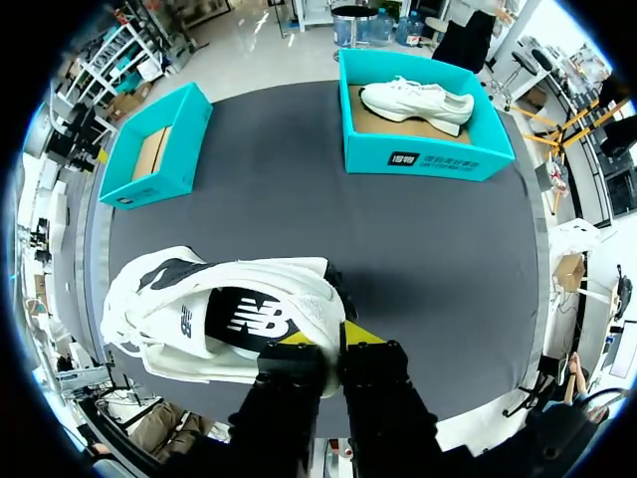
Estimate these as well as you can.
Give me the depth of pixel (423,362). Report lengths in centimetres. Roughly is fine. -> Approx. 39 centimetres.
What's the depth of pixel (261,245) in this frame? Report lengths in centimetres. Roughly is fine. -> Approx. 43 centimetres.
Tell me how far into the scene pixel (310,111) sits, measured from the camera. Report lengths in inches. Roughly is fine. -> Approx. 18 inches.
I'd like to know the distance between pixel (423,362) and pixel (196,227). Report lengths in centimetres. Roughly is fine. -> Approx. 63 centimetres.
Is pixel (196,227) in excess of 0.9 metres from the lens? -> No.
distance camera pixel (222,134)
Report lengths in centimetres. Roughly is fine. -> Approx. 46 centimetres.
